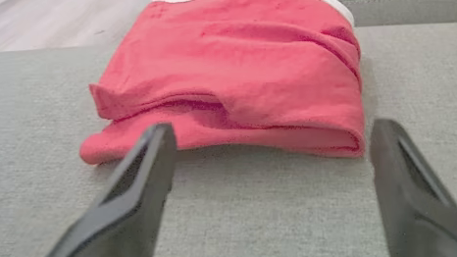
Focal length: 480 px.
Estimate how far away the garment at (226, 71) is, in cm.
27.8
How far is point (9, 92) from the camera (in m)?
0.371
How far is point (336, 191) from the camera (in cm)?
23.5
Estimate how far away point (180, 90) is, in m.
0.248
